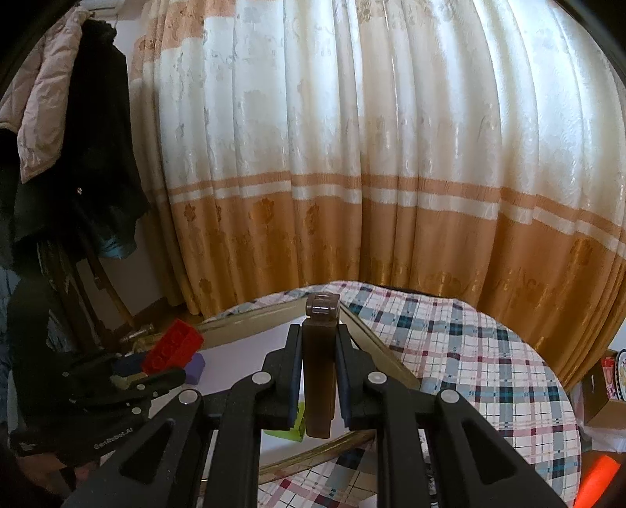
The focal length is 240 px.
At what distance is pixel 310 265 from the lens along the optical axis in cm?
68.6

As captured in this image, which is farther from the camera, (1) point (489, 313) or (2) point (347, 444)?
(1) point (489, 313)

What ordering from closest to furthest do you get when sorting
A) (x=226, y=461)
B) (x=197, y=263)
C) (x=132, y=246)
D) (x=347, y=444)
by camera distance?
(x=226, y=461) < (x=347, y=444) < (x=132, y=246) < (x=197, y=263)

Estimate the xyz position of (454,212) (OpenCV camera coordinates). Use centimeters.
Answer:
(29.5, -12.1, 44.1)

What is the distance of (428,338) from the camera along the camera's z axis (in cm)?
30.2

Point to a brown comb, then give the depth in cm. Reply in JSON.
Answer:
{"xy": [319, 375], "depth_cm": 11.5}

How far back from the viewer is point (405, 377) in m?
0.206

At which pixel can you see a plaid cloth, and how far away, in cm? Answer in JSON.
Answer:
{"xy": [470, 352], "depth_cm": 26.4}

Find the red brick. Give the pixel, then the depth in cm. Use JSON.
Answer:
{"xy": [172, 347], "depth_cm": 17.7}

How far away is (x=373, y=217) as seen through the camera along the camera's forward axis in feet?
1.837

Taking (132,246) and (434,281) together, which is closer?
(434,281)

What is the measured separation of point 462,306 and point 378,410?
357 mm

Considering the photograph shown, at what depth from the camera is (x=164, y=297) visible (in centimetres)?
127.9

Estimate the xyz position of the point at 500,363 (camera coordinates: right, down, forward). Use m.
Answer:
(0.246, 0.126, 0.232)

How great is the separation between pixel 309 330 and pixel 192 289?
1.214 m

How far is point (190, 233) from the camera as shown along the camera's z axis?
0.936 metres

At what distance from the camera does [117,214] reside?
59.6cm

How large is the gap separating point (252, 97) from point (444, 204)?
1.911 ft

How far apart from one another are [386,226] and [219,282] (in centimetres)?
77.6

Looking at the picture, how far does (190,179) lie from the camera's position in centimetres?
82.0
